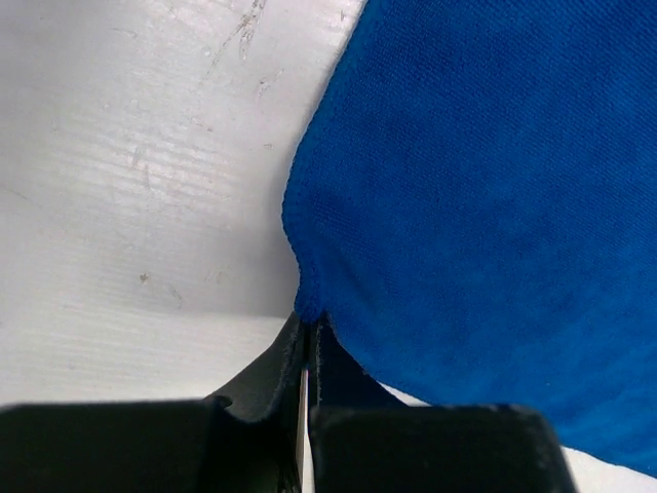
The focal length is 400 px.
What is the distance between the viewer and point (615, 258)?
0.16m

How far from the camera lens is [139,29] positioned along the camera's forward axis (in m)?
0.11

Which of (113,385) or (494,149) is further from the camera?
(113,385)

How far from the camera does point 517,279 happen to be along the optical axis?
160mm

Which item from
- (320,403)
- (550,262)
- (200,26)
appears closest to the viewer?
(320,403)

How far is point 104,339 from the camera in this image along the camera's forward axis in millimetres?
150

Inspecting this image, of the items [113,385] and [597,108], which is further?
[113,385]

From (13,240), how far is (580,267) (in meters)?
0.21

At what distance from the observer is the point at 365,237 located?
0.14 m

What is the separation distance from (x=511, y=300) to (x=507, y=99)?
8.1cm

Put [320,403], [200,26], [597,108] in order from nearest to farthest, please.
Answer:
[320,403] < [200,26] < [597,108]

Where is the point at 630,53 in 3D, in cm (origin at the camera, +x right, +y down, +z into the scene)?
(9.2, -6.1, 12.3)

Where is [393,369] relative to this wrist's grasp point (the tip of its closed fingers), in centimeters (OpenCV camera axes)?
(3.4, 2.8, 2.9)

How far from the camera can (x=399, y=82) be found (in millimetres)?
121

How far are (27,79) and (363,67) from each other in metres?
0.09

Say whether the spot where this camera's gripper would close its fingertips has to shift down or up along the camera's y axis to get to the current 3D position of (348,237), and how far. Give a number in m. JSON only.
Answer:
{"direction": "up", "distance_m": 0.029}

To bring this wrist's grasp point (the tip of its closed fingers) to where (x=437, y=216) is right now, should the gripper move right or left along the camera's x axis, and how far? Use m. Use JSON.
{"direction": "right", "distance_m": 0.045}

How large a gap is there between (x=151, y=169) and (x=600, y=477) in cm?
29.1

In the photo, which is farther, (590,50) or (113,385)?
(113,385)

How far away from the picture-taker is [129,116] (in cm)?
11.5

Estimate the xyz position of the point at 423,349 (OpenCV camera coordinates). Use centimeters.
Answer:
(3.8, 4.3, 17.4)

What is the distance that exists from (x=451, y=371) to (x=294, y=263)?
93mm

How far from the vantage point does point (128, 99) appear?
0.371 feet

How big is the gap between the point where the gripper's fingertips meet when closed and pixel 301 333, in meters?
0.03

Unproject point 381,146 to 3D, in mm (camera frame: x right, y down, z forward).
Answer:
(15, -34, 130)

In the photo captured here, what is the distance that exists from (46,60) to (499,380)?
0.687 feet

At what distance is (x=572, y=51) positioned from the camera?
0.12 metres
